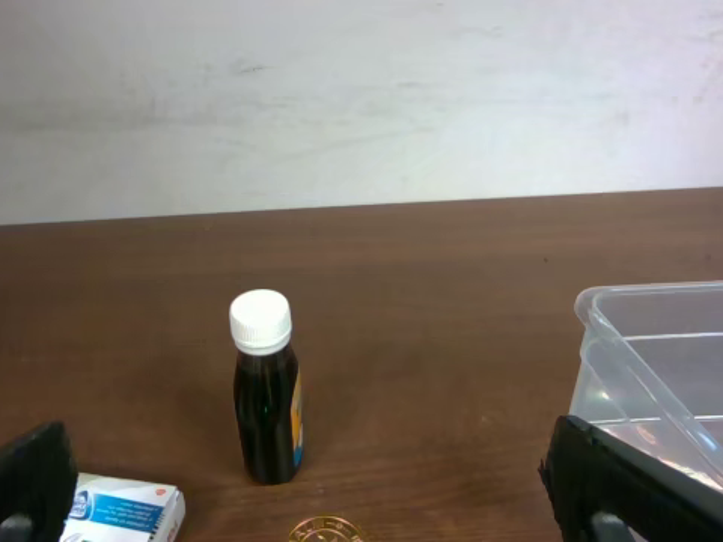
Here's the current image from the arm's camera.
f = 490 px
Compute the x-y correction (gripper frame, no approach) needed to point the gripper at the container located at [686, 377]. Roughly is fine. right 23 centimeters / down 12 centimeters
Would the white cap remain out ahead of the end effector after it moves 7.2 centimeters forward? yes
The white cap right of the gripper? no
